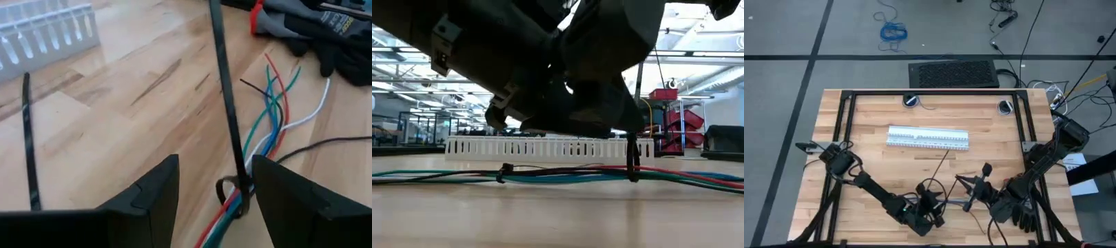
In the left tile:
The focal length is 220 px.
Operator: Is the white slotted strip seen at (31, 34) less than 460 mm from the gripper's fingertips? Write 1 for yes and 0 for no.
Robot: 1
